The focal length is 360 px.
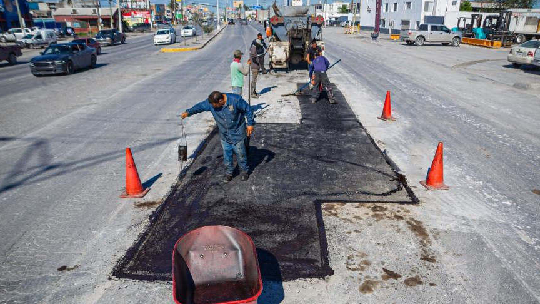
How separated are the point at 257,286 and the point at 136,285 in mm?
1476

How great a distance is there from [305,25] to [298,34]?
3.21 feet

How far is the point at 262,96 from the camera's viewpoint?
511 inches

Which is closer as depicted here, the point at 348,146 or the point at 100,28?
the point at 348,146

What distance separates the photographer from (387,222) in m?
5.01

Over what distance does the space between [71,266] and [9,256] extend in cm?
88

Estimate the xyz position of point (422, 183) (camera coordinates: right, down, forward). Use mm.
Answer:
(2611, 539, 6156)

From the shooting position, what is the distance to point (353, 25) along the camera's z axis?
58496 millimetres

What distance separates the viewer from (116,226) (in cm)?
493

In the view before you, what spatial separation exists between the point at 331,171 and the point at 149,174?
3356 mm

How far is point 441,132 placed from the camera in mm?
8897

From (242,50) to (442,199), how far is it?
25163 mm

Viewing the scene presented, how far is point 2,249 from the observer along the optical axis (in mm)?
4413

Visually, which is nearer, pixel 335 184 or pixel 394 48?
pixel 335 184

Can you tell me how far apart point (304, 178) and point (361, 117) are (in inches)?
178

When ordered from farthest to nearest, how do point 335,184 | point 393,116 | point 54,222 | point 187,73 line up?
point 187,73
point 393,116
point 335,184
point 54,222

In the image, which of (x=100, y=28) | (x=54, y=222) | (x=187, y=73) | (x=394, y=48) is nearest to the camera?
(x=54, y=222)

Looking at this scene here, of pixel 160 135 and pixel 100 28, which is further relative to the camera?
pixel 100 28

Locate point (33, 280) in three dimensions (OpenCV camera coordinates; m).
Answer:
(-2.58, 1.40, 3.89)

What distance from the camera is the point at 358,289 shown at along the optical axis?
12.4 feet

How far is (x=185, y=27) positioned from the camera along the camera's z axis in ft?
143

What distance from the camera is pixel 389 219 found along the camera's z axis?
5.07 meters

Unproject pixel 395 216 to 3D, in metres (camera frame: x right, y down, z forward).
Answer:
(1.79, 0.93, 5.15)
